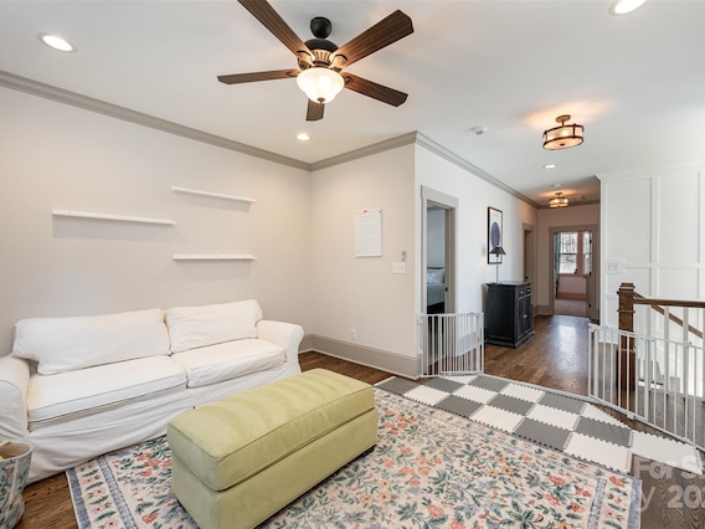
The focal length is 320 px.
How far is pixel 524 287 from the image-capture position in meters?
4.90

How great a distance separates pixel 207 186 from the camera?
11.5ft

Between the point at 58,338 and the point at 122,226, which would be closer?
the point at 58,338

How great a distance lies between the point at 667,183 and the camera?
4322mm

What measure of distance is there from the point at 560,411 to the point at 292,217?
3596mm

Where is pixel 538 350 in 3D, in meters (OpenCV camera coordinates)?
(2.65, 1.23, 4.39)

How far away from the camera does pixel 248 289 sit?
152 inches

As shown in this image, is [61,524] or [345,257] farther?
[345,257]

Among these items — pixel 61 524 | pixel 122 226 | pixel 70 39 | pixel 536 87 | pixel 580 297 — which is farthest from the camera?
pixel 580 297

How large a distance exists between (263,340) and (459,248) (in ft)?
8.92

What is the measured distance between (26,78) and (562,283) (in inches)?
487

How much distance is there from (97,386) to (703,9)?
165 inches

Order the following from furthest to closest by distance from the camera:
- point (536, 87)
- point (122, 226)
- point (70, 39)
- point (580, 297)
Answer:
point (580, 297)
point (122, 226)
point (536, 87)
point (70, 39)

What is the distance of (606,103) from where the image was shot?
263 centimetres

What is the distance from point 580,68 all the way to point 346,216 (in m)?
2.63

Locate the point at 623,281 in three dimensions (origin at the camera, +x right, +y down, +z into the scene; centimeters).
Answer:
(414, 25, 464)

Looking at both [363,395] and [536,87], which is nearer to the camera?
[363,395]

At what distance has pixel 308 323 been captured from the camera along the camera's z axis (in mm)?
4511

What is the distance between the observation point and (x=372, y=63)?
2.19 m

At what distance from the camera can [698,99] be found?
2.51 meters

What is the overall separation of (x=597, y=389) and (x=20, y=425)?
4299 mm

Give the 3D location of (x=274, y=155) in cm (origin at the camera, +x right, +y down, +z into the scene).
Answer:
(-98, -138, 405)

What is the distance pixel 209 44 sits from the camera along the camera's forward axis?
2.05 m
